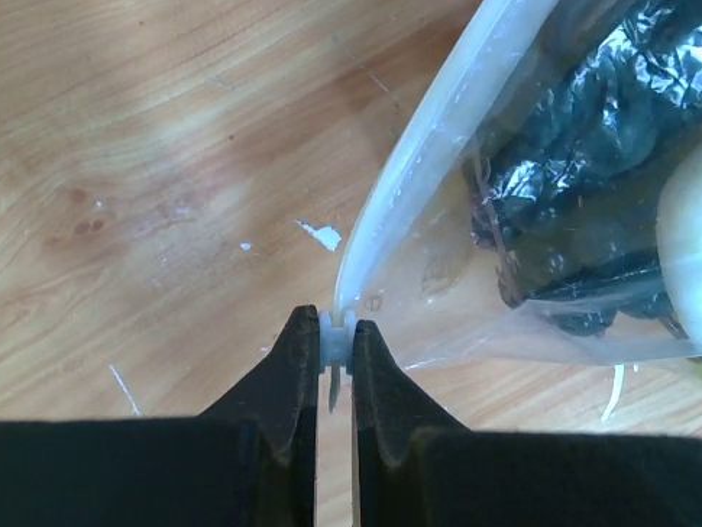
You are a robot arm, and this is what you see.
1. If you measured from the camera, would the spot at (322, 478) or the spot at (324, 115) be closer?
spot at (324, 115)
2. Pick the farther one: the spot at (518, 495) or the spot at (304, 439).
spot at (304, 439)
3. Guess how far the spot at (73, 191) is from the lens. I need it in cm. Leave out the unit.
18.7
4. From where this photo was taken, how far away is the spot at (64, 377) in cm? Leave out the unit.
20.4
5. Quick one: depth of the spot at (146, 12) in cm? Leave out the unit.
17.6
